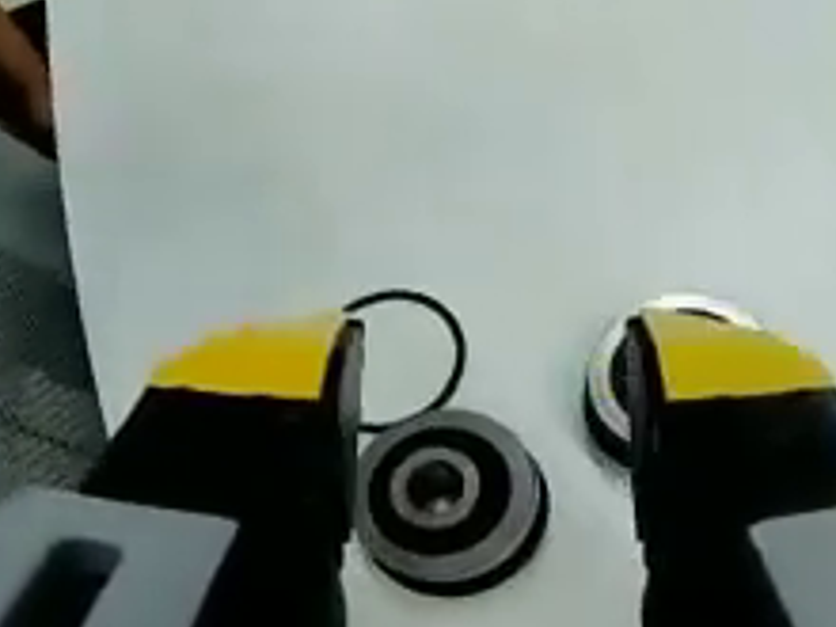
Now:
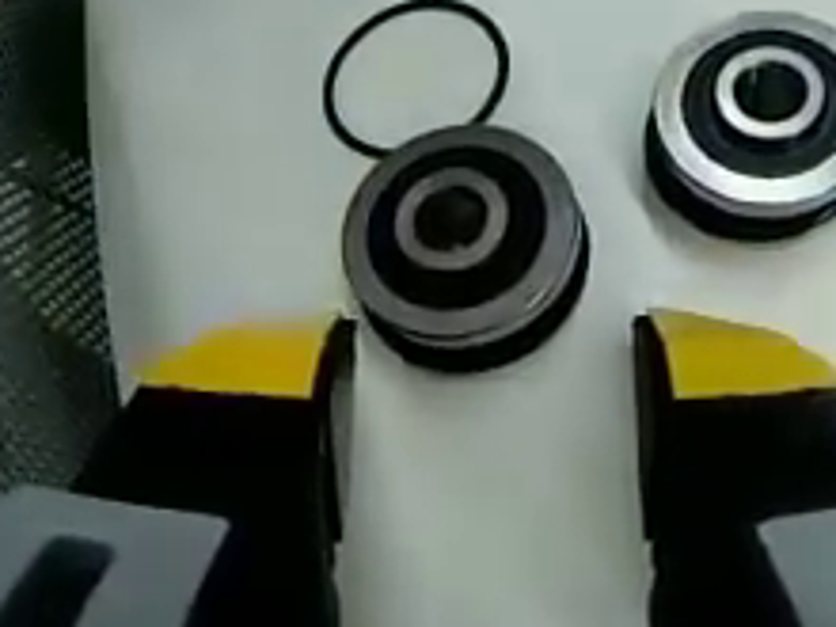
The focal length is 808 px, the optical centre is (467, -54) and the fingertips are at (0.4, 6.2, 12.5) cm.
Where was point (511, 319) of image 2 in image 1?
[492, 557]
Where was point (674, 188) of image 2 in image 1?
[610, 441]
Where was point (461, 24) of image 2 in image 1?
[421, 313]
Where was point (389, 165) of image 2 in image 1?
[379, 444]
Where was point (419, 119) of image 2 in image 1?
[399, 402]
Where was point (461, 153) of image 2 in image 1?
[436, 434]
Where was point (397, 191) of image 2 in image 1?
[388, 467]
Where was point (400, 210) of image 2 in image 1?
[393, 482]
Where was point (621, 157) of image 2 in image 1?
[564, 418]
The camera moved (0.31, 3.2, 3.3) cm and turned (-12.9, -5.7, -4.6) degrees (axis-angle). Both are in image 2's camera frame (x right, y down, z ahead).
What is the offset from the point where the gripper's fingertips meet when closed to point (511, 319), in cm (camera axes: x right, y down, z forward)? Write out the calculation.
Match in image 1: (492, 557)
Lens distortion: too large to triangulate
Estimated depth ≈ 11.6 cm
Right of the camera ≈ 0.7 cm
Down from the camera ≈ 5.8 cm
From the fingertips = (right, down, depth) − fingertips = (0.7, 5.8, 11.6) − (0.4, 6.2, 12.5) = (0.3, -0.4, -0.9) cm
If I closed now, would that point be between the fingertips? yes
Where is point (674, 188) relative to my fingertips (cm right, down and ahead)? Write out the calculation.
Match in image 1: (610, 441)
Lens distortion: too large to triangulate
Estimated depth ≈ 13.1 cm
Right of the camera ≈ 3.5 cm
Down from the camera ≈ 4.1 cm
From the fingertips = (right, down, depth) − fingertips = (3.5, 4.1, 13.1) − (0.4, 6.2, 12.5) = (3.1, -2.1, 0.6) cm
If I closed now, would that point be between the fingertips? no
